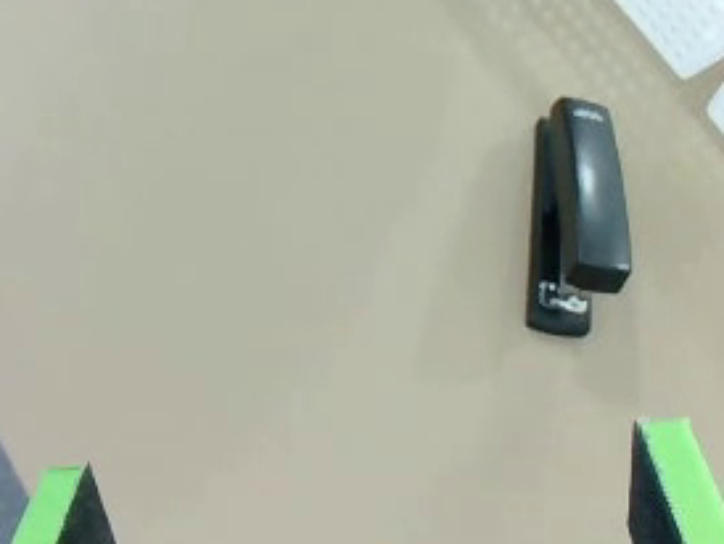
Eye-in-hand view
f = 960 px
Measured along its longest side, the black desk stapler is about 117 mm.
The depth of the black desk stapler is 422 mm.
